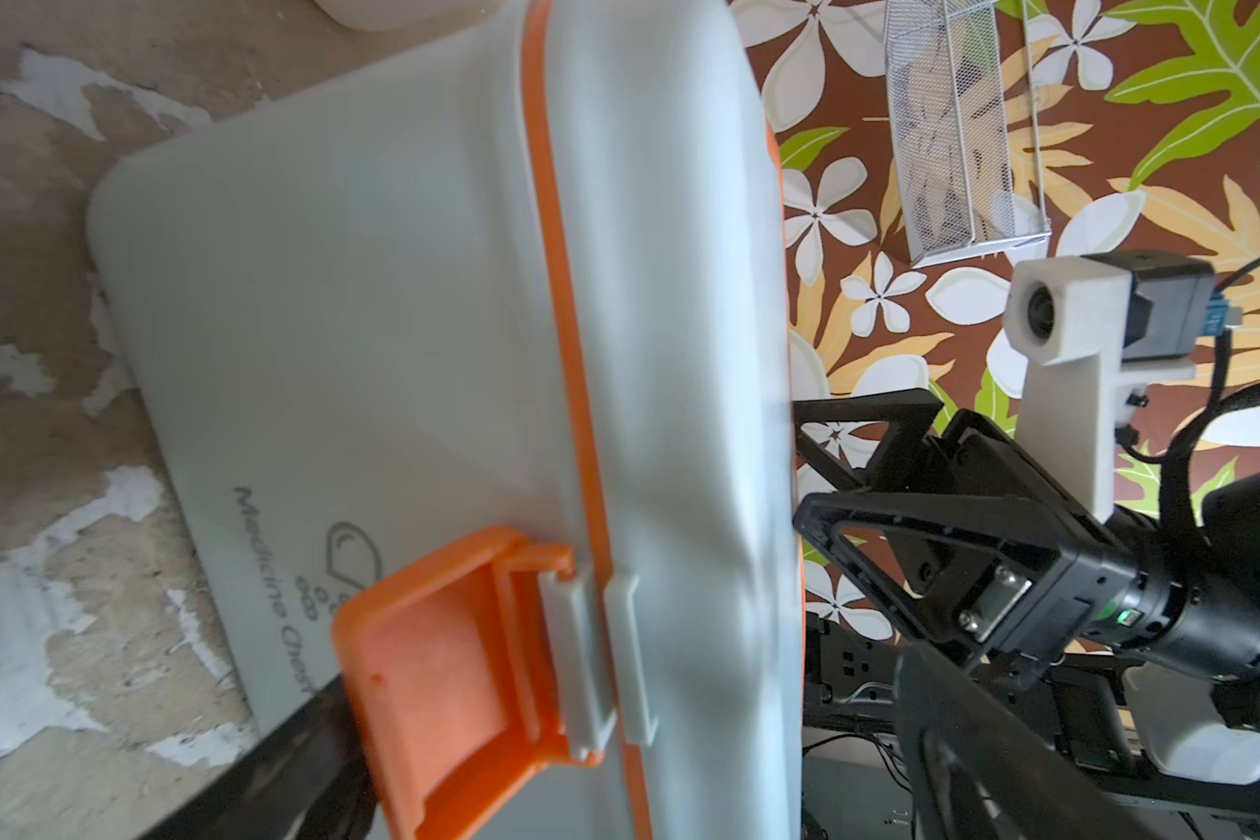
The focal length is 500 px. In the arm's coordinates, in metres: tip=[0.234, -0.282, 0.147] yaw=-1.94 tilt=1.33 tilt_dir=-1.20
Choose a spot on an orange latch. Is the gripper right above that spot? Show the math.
Orange latch: at (459, 668)
Going straight down, the gripper lands at: (281, 637)
Error right in the image ≈ -0.024 m (measured in the arm's xy plane; from this camera angle, the point appears right of the landing spot)
Error up in the image ≈ 0.004 m
Image right, in the arm's axes = (cos(yaw), sin(yaw)) = (cos(-1.94), sin(-1.94)) = (-0.361, -0.933)
Image up, in the arm's axes = (-sin(yaw), cos(yaw)) = (0.933, -0.361)
Move = error right × image right + error up × image up = -0.024 × (-0.361, -0.933) + 0.004 × (0.933, -0.361) = (0.012, 0.021) m
New position = tip + move = (0.234, -0.282) + (0.012, 0.021) = (0.246, -0.261) m
Distance to move = √(0.012² + 0.021²) = 0.024 m
Lined up (within 0.02 m)? 0.024 ≥ 0.02, so no
